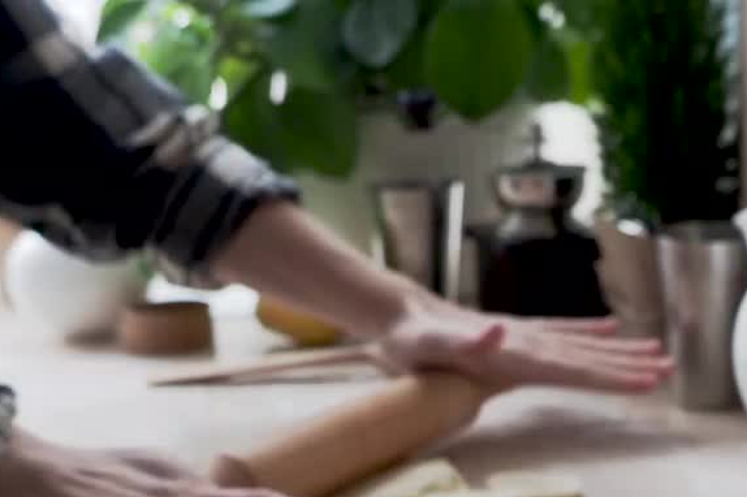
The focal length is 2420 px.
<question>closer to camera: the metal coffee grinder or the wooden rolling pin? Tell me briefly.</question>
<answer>The wooden rolling pin is in front.</answer>
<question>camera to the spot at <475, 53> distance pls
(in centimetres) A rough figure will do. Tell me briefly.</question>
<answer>I'd estimate 206 centimetres.</answer>
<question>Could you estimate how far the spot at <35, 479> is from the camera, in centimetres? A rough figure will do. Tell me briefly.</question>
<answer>I'd say 144 centimetres.</answer>
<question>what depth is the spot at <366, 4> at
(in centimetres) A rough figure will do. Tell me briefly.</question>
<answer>It's 207 centimetres away.</answer>
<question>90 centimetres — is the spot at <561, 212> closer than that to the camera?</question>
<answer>nope</answer>
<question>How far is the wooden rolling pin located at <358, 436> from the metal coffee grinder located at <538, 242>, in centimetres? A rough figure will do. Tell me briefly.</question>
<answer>They're about 40 centimetres apart.</answer>
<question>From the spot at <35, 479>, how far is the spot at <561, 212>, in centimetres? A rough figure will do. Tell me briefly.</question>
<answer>Roughly 68 centimetres in a straight line.</answer>
